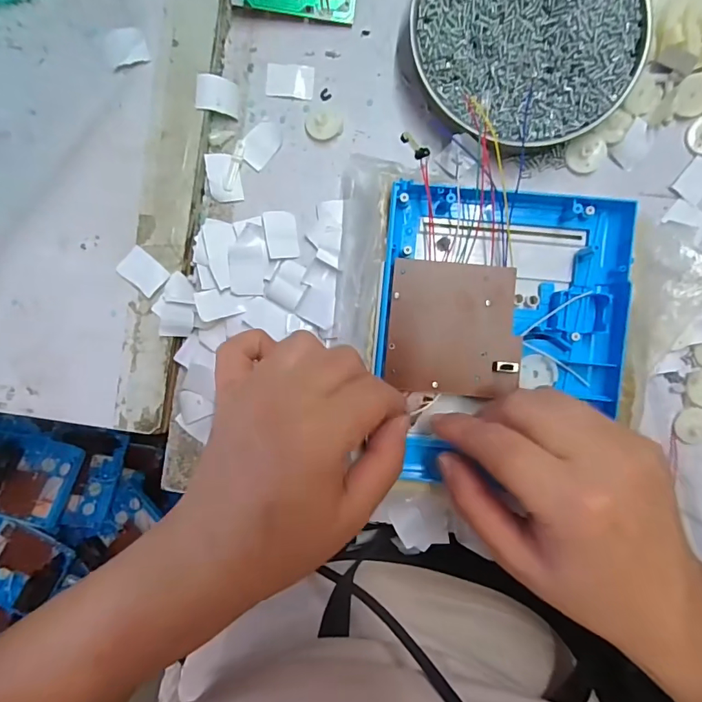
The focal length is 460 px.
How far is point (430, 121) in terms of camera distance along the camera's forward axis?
0.949ft

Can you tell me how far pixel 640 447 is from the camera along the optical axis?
0.199m

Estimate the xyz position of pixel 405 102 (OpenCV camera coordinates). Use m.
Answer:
(0.034, -0.157, 0.288)

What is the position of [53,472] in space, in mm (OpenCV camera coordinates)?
(-511, 210, 785)

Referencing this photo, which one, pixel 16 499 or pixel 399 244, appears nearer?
pixel 399 244

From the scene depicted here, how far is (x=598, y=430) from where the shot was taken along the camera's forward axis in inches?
7.72

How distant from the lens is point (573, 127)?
0.869ft

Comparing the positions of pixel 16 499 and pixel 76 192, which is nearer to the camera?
pixel 76 192

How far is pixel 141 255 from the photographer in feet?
0.905

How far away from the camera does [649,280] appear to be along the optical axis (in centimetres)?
27.5

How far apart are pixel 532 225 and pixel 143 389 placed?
0.822 ft

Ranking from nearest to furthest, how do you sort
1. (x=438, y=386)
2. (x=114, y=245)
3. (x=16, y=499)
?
(x=438, y=386)
(x=114, y=245)
(x=16, y=499)

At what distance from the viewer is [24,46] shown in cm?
27.9

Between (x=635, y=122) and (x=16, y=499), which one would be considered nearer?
(x=635, y=122)

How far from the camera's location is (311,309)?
0.948 ft

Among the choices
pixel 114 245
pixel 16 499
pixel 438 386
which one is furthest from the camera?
pixel 16 499

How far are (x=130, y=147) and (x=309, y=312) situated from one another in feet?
0.485

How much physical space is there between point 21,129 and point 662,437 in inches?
17.57

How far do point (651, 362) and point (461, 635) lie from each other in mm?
214

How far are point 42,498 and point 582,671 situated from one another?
0.820 meters

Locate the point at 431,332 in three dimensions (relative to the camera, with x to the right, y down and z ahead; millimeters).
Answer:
(45, -10, 257)

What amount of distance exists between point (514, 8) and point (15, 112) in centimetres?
30.5

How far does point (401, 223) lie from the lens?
25.6cm
